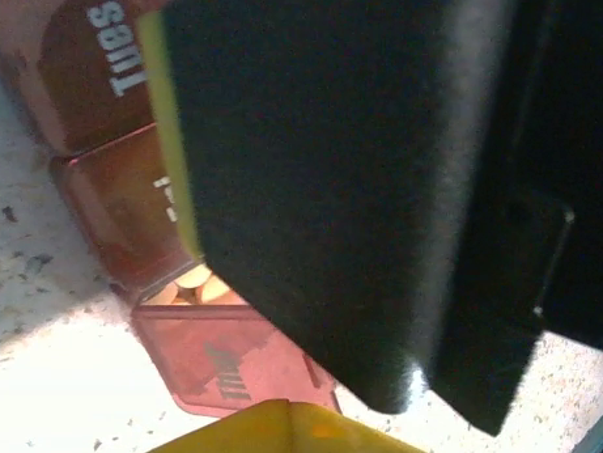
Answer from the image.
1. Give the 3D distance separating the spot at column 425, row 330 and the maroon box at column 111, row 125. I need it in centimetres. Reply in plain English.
The actual distance between the spot at column 425, row 330 and the maroon box at column 111, row 125 is close to 7 cm.
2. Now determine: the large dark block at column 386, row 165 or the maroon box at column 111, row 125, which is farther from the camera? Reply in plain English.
Seen from the camera, of the large dark block at column 386, row 165 and the maroon box at column 111, row 125 the further one is the maroon box.
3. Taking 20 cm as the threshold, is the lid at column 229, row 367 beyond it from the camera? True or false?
false
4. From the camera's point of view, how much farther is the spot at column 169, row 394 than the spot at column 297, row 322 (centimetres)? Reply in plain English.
Behind the spot at column 297, row 322, at a greater camera distance, sits the spot at column 169, row 394, by 6 cm.
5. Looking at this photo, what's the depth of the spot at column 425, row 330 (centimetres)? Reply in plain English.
The spot at column 425, row 330 sits 6 cm from the camera.
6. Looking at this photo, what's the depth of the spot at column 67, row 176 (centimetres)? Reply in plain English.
Along the camera's viewing axis, the spot at column 67, row 176 is 9 cm out.
